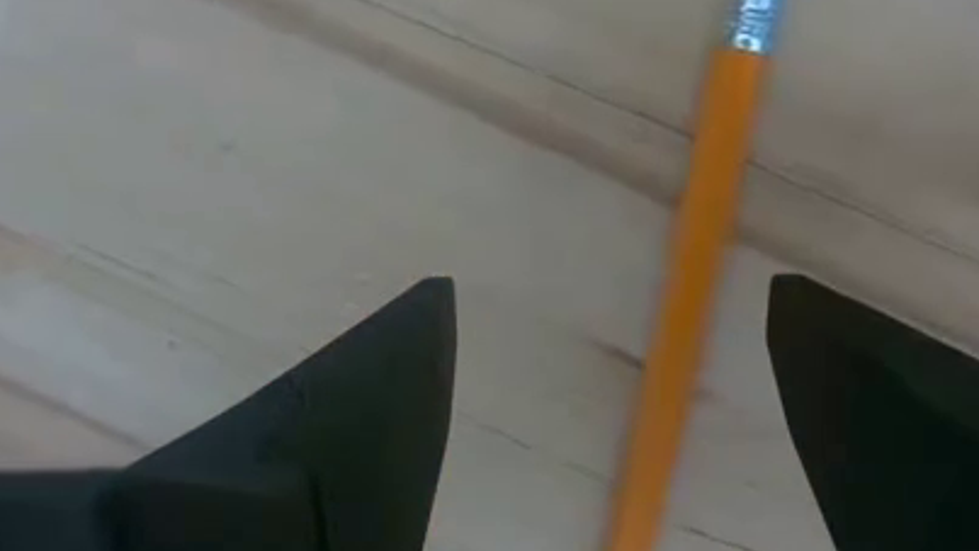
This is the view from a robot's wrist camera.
Relative to where the gripper currently aims, the pencil near (693, 239) lies 1.4 cm right and 0.3 cm up.
Ignoring sideways offset, the pencil near (693, 239) is ahead of the fingertips along the gripper's axis by 1.3 cm.
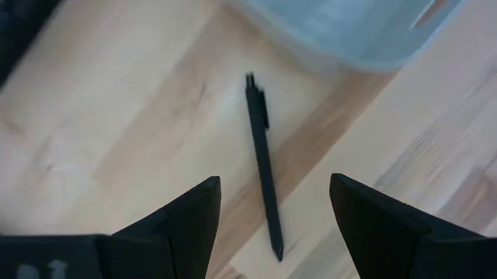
Ignoring sideways offset, the thin black pen is ahead of the fingertips along the gripper's axis by 7.9 cm.
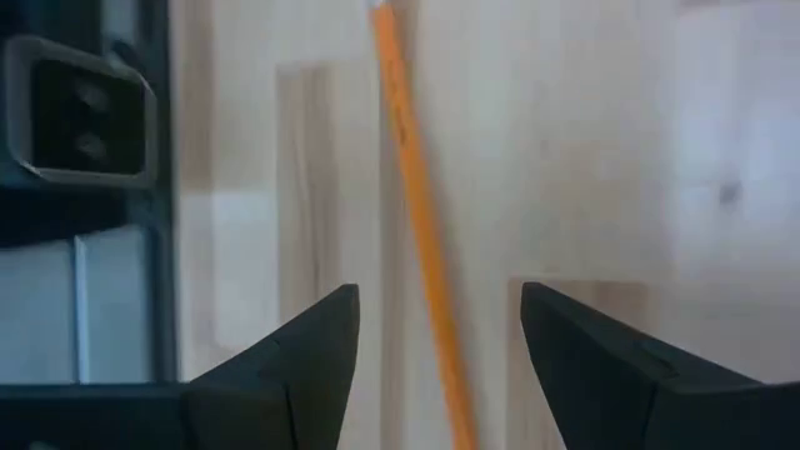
Ignoring sideways offset, the single orange pencil near (419, 225) is ahead of the fingertips along the gripper's axis by 2.7 cm.
